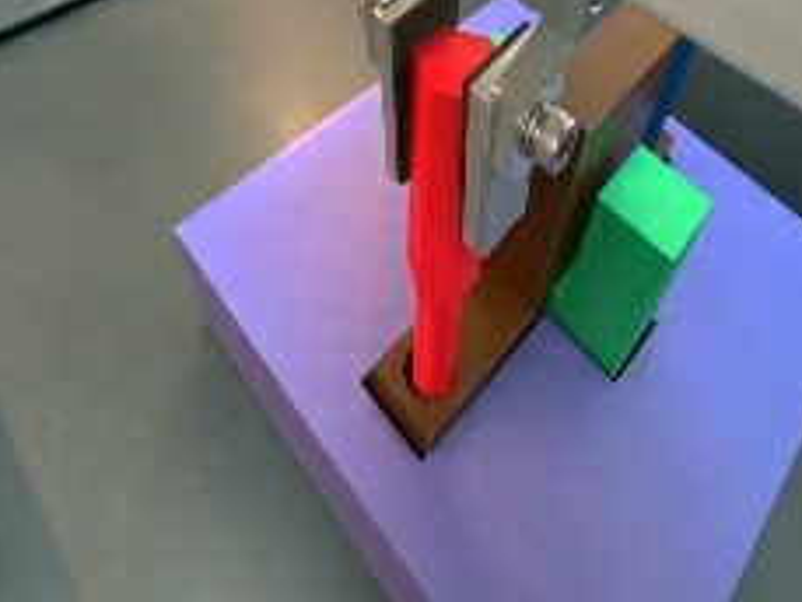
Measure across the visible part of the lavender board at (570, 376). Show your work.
True size ≈ 23.8 cm
Edge pixels: (349, 529), (796, 222)
Size in the image = √((796 - 349)² + (529 - 222)²) = 542 px
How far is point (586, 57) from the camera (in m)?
0.180
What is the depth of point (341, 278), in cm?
23.1
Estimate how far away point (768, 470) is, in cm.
20.6
